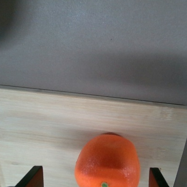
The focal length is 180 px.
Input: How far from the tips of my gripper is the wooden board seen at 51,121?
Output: 97 millimeters, roughly.
